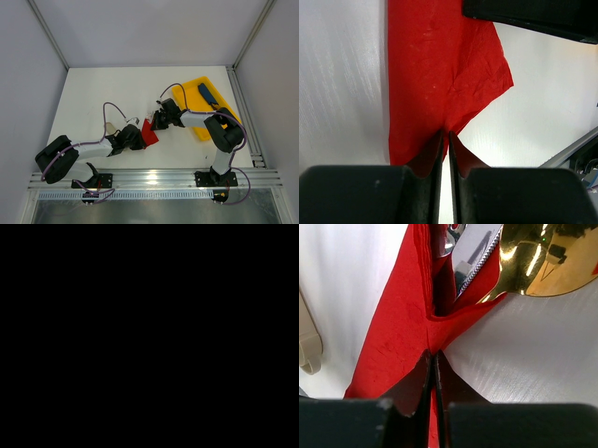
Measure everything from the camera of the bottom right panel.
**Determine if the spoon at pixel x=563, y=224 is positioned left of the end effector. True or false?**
False.

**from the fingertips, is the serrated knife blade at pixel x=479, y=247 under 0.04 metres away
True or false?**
False.

